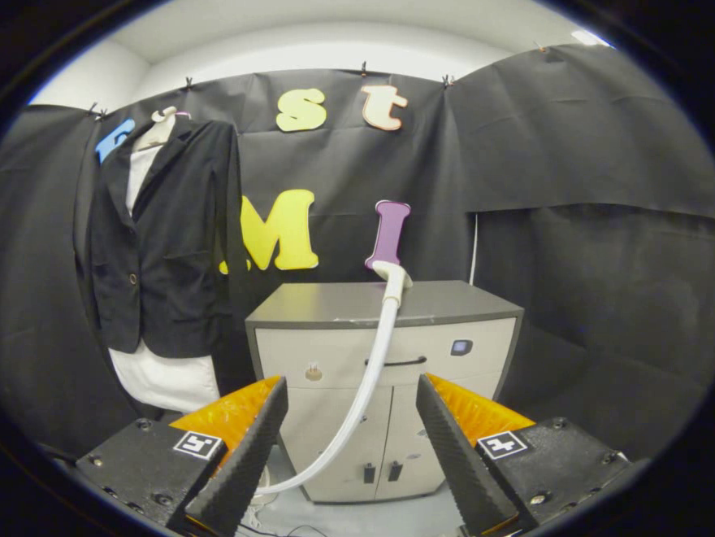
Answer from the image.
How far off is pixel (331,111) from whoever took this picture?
832mm

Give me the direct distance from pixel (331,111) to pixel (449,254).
779mm

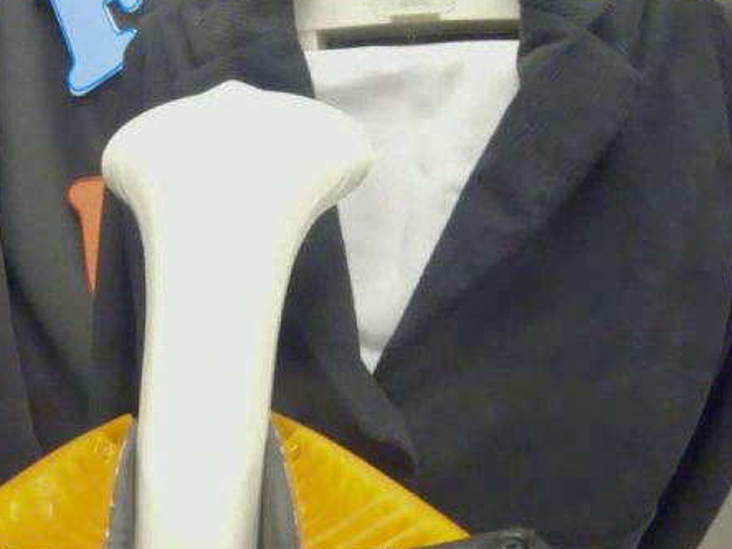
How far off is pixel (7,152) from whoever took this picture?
719mm

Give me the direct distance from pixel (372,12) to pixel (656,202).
198mm

